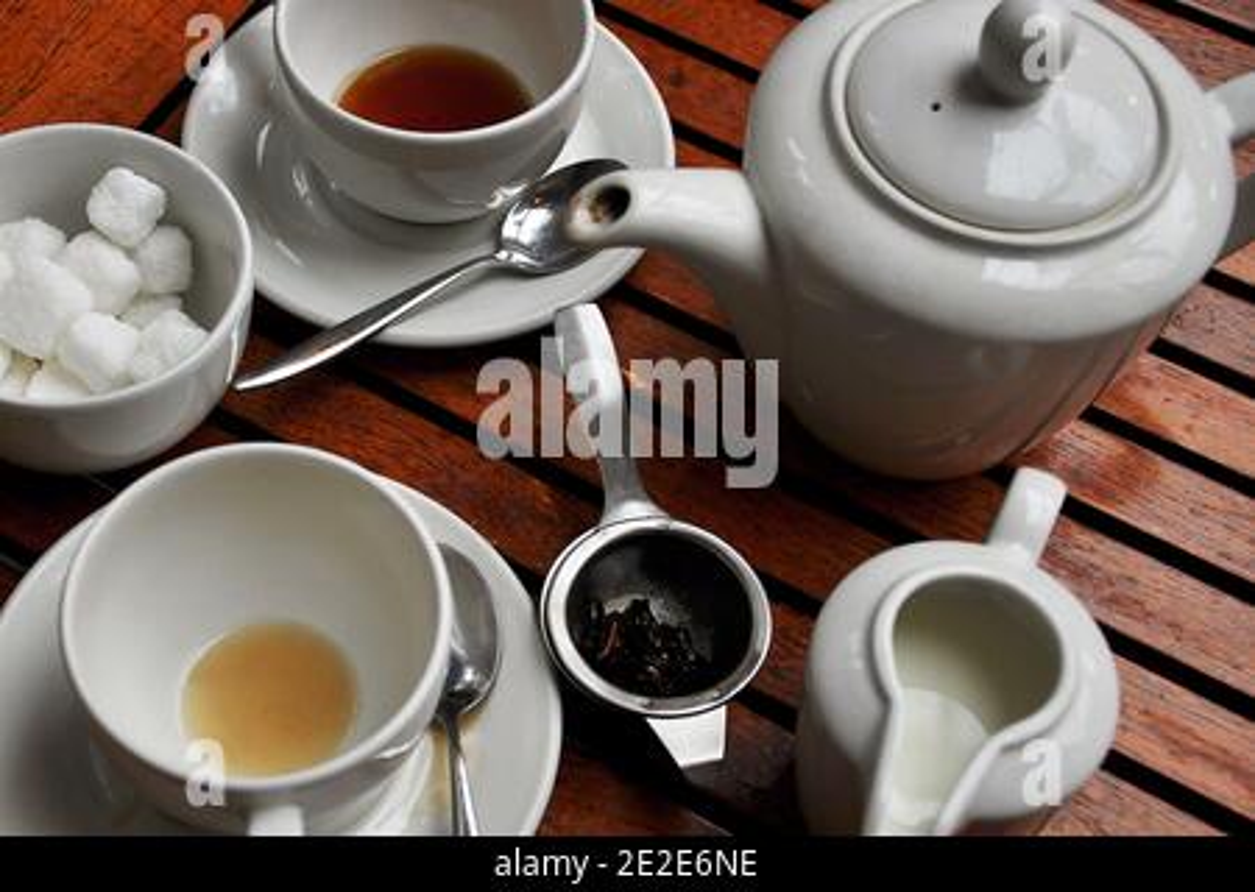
Q: Judging by the image, how wide do you think the white saucer located at 391,252 is in centimetres?
A: 13.7 centimeters
Q: From this photo, how wide is the white teacup located at 232,583 in centimetres?
A: 9.9 centimeters
